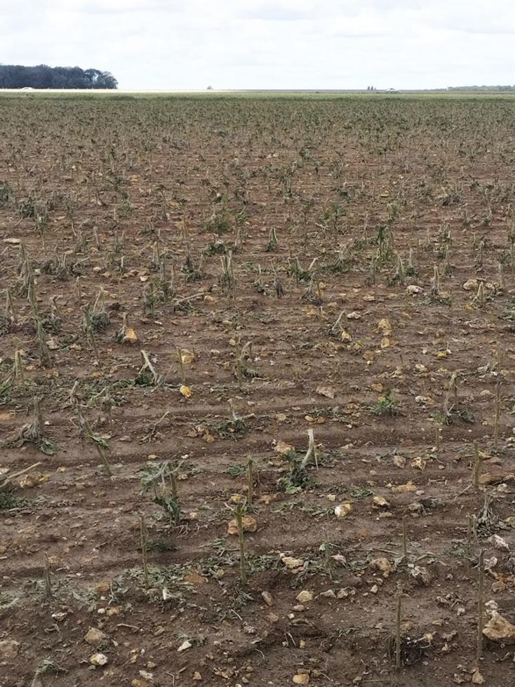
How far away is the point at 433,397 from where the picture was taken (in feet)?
16.5

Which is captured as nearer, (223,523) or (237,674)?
(237,674)

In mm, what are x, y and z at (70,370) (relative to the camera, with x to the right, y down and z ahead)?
(-1528, 217, 5379)

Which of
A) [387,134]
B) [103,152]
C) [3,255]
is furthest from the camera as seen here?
[387,134]

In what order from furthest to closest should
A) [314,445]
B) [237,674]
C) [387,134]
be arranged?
[387,134] > [314,445] > [237,674]

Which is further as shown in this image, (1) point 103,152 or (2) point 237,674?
(1) point 103,152

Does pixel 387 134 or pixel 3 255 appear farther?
pixel 387 134

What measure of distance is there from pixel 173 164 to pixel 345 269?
26.3 feet

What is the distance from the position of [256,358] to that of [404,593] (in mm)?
2707

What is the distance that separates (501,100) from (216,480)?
2112 inches

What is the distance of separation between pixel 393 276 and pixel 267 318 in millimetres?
1847

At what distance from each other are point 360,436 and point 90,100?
142 ft

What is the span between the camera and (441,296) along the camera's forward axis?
700 centimetres

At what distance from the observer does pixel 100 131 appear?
69.7ft

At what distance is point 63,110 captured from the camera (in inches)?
1234

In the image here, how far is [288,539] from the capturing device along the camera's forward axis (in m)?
3.62

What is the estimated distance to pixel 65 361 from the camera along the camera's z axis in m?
5.50

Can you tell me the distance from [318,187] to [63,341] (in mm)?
7616

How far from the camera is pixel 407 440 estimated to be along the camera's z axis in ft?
14.8

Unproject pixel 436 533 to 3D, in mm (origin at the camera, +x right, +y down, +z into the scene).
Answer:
(991, 1054, 3650)

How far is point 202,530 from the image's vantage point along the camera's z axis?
3680 mm

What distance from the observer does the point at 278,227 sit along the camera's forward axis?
9.58 meters

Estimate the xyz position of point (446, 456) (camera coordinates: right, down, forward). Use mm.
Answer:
(1247, 748, 4340)
